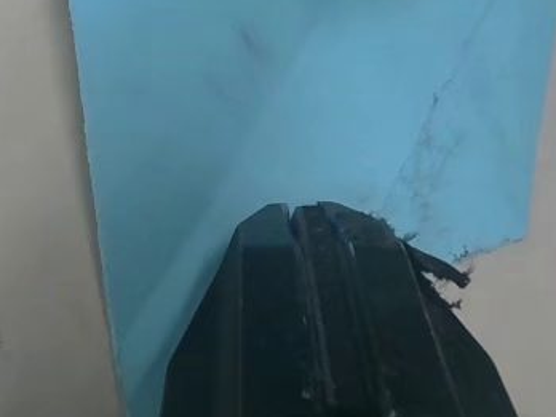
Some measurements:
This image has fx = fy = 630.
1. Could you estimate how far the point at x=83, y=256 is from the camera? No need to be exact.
9cm
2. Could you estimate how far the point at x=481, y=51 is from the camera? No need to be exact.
12cm
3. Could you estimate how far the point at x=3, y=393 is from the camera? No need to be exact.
9cm
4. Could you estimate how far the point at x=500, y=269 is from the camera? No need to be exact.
11cm
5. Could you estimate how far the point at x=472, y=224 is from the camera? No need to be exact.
11cm
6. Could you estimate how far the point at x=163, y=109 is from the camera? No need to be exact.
10cm
